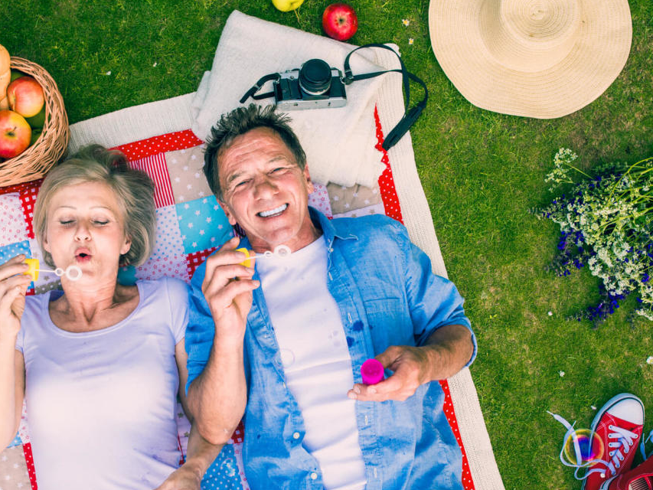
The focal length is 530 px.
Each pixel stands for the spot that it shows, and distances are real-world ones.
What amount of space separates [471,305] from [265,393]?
60.8 inches

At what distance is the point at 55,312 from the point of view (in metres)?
2.87

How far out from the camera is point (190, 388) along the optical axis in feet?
8.83

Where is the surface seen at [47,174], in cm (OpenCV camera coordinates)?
(-155, -39, 283)

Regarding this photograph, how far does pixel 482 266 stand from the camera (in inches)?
139

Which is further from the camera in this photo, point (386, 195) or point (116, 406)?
point (386, 195)

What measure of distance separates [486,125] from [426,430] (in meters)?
1.93

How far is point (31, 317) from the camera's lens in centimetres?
280

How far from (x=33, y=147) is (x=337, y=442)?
221 cm

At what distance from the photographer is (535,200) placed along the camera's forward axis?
140 inches

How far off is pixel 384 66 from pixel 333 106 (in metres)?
0.54

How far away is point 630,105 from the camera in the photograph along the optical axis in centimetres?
360

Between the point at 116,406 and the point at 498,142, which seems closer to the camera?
the point at 116,406

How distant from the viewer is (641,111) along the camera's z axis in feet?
11.8

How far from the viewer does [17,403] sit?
270 cm

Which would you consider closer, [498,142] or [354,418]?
[354,418]

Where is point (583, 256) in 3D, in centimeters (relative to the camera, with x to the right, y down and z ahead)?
(163, 7, 355)

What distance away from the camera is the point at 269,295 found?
276 cm

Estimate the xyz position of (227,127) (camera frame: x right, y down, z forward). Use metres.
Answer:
(-0.54, -0.64, 2.83)

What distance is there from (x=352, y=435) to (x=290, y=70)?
207 cm

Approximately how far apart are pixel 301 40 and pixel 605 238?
2.20 metres
